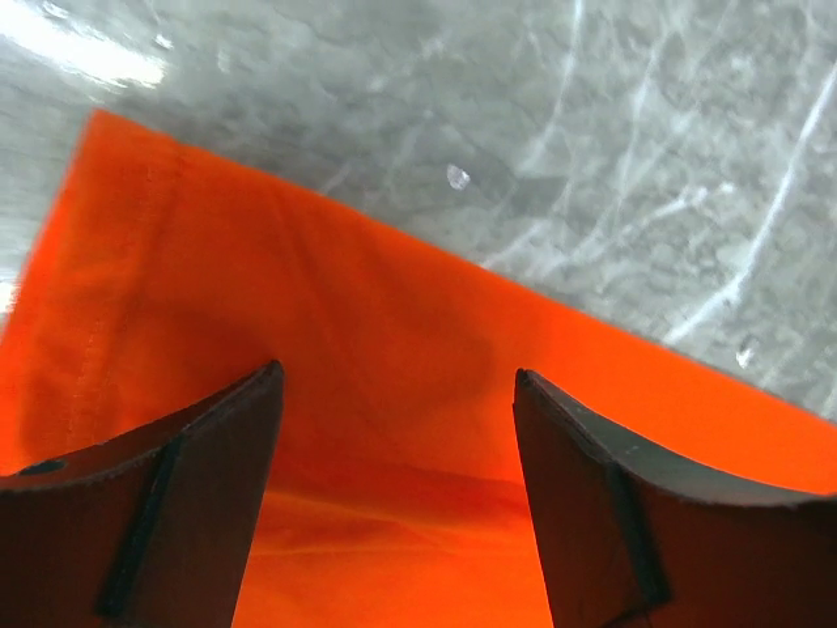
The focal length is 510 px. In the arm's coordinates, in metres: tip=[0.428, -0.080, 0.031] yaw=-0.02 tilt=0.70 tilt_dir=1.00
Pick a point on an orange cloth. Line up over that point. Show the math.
Orange cloth: pixel (185, 267)
Going straight down, the gripper lands at: (380, 361)
Gap right in the picture ≈ -0.054 m
Gap up in the picture ≈ 0.034 m
Picture right, in the arm's axes = (cos(yaw), sin(yaw)) = (cos(-0.02), sin(-0.02)) = (1.000, -0.020)
Picture up, in the arm's axes = (-sin(yaw), cos(yaw)) = (0.020, 1.000)
Move = gap right * picture right + gap up * picture up = -0.054 * (1.000, -0.020) + 0.034 * (0.020, 1.000) = (-0.053, 0.035) m
New position = tip + move = (0.428, -0.080) + (-0.053, 0.035) = (0.375, -0.045) m
Length of the move = sqrt((-0.053)^2 + 0.035^2) = 0.064 m
Already lined up (within 0.02 m)? 0.064 >= 0.02, so no
